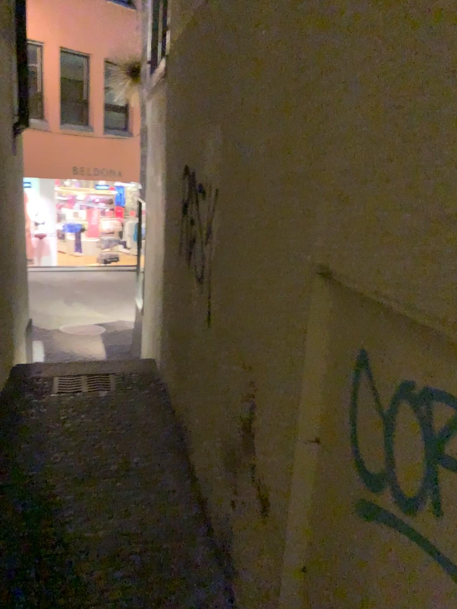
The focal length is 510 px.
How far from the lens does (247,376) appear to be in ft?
6.37

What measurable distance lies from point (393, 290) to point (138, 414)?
313 cm

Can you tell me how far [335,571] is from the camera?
1381mm

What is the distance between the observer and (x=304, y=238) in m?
1.38

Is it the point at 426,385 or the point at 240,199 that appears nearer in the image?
the point at 426,385

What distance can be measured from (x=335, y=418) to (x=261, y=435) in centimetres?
40

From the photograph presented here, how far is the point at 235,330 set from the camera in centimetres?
206

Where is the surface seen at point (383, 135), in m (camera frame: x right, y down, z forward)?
(0.31, -0.32, 1.00)

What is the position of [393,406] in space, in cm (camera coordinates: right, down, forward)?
(36, 24, 110)

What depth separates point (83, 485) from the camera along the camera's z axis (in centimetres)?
288

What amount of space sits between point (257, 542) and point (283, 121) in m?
1.39

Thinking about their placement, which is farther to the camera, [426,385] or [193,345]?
[193,345]

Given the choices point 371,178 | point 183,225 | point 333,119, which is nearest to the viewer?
point 371,178

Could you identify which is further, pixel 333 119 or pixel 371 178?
pixel 333 119

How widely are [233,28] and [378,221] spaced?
1.35 meters

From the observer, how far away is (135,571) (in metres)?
2.25

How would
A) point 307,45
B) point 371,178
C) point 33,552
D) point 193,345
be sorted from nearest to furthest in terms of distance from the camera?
point 371,178 → point 307,45 → point 33,552 → point 193,345

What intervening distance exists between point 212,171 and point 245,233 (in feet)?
2.17

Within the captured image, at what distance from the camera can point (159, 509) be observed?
2.69 metres

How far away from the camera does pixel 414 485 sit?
1.04 m

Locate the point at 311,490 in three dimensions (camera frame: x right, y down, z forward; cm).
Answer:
(25, 58, 152)

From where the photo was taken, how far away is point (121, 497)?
110 inches

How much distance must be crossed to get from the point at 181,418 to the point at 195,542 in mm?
1182
